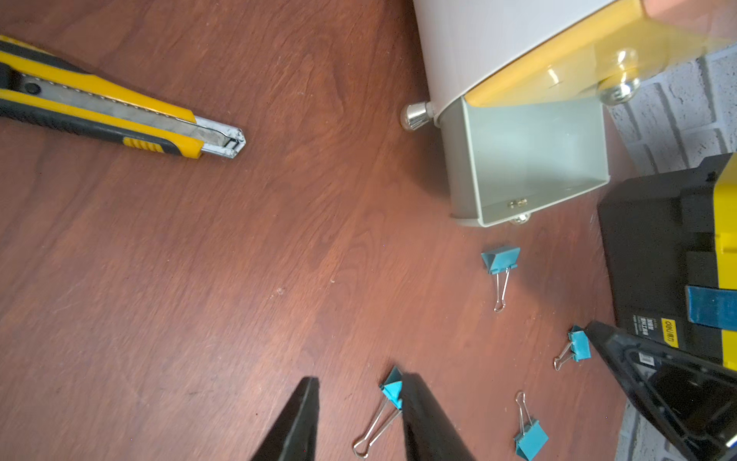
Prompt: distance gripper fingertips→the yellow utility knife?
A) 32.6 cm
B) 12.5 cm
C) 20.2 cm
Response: C

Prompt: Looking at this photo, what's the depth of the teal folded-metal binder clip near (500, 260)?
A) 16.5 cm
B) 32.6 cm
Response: B

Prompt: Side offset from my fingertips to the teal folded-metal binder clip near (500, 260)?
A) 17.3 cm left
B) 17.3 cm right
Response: B

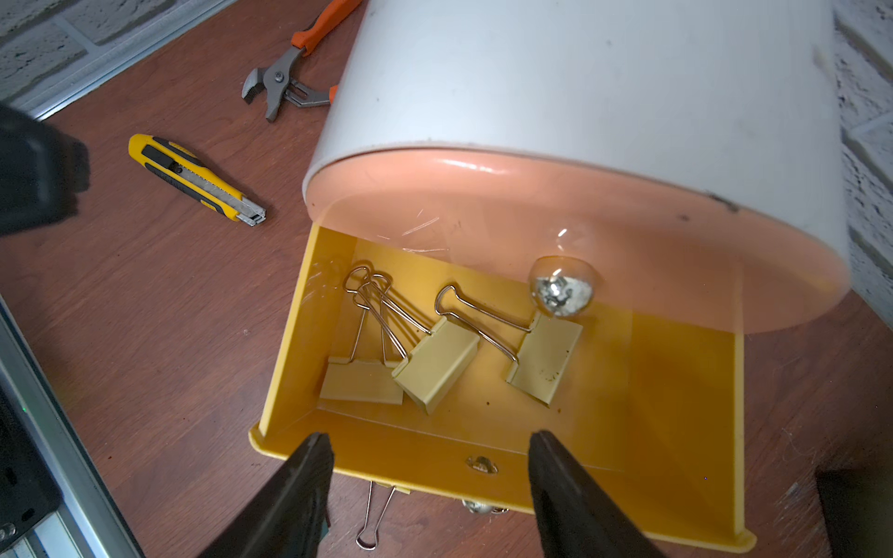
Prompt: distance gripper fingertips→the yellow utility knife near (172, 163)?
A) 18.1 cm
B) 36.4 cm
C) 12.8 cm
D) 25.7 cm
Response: B

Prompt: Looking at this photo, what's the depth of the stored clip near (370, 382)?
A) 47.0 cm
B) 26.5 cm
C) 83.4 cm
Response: B

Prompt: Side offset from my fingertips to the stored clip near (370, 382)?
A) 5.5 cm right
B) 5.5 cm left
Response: B

